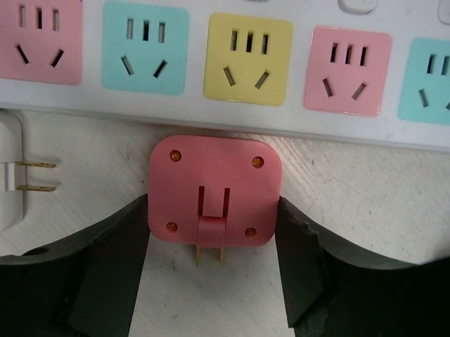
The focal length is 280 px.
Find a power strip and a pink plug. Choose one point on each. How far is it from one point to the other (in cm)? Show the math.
Power strip: at (366, 81), depth: about 11.5 cm
Pink plug: at (214, 186), depth: about 13.3 cm
Offset in the image plane: about 7.9 cm
Depth offset = 13.3 - 11.5 = 1.8 cm
Straight-line distance = sqrt(offset in the image plane^2 + depth offset^2) = sqrt(7.9^2 + 1.8^2) = 8.1 cm
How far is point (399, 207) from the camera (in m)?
0.158
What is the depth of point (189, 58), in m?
0.111
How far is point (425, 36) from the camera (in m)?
0.113
